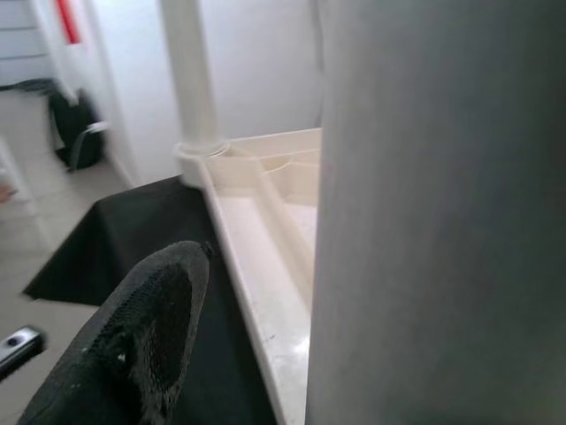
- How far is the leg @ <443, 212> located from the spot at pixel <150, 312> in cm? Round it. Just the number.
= 6
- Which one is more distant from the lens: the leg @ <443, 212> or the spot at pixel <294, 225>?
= spot at pixel <294, 225>
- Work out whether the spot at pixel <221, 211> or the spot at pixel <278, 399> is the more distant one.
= spot at pixel <221, 211>
